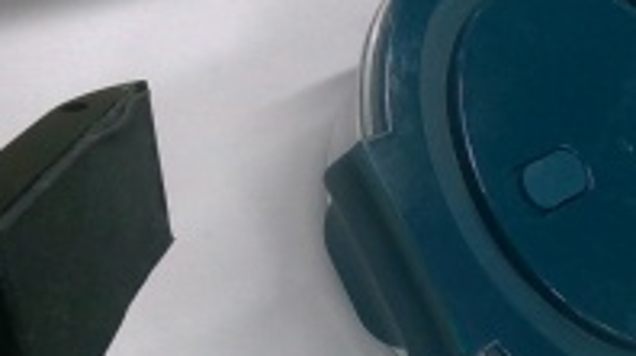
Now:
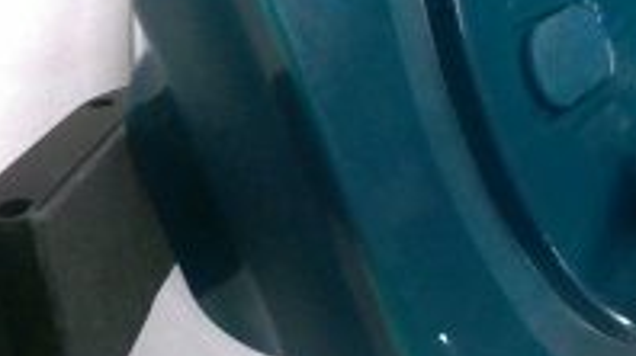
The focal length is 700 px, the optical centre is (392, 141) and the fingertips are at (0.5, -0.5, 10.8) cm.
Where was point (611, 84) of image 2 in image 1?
[592, 193]
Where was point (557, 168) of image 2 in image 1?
[556, 244]
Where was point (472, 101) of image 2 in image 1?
[486, 209]
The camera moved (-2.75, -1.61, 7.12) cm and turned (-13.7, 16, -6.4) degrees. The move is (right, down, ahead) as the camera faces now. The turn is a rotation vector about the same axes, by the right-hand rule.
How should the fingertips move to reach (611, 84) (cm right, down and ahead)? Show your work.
In image 1: (592, 193)
Lens distortion: small
With the camera's turn undone = (592, 193) rotated by (13.7, -16, 6.4) degrees = (394, 36)
Shift in x = 394 - 611 = -217 px
Pixels from centre = 394 - 392 = 2 px
Depth = (focal length * move right - pixels from centre * move ahead) / shift = (700 * (-2.75) - 2 * 7.12) / (-217) = (-1925 - 14.24) / (-217) = -1939.24 / (-217) = 8.9 cm
Right of the camera = (x - centre x) * depth / focal length = (611 - 392) * 8.9 / 700 = 2.8 cm
Down from the camera = (y - centre y) * depth / focal length = (84 - 141) * 8.9 / 700 = -0.7 cm
Offset = (right, down, depth) - fingertips = (2.8, -0.7, 8.9) - (0.5, -0.5, 10.8) = (2.3, -0.2, -1.9) cm
Would the fingertips close on that exact spot? maybe
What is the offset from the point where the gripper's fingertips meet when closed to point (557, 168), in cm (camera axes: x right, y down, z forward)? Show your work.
In image 1: (556, 244)
Lens distortion: small
With the camera's turn undone = (556, 244) rotated by (13.7, -16, 6.4) degrees = (354, 81)
Shift in x = 354 - 557 = -203 px
Pixels from centre = 354 - 392 = -38 px
Depth = (focal length * move right - pixels from centre * move ahead) / shift = (700 * (-2.75) - (-38) * 7.12) / (-203) = (-1925 - (-270.56)) / (-203) = -1654.44 / (-203) = 8.1 cm
Right of the camera = (x - centre x) * depth / focal length = (557 - 392) * 8.1 / 700 = 1.9 cm
Down from the camera = (y - centre y) * depth / focal length = (168 - 141) * 8.1 / 700 = 0.3 cm
Offset = (right, down, depth) - fingertips = (1.9, 0.3, 8.1) - (0.5, -0.5, 10.8) = (1.4, 0.8, -2.7) cm
Would the fingertips close on that exact spot? maybe
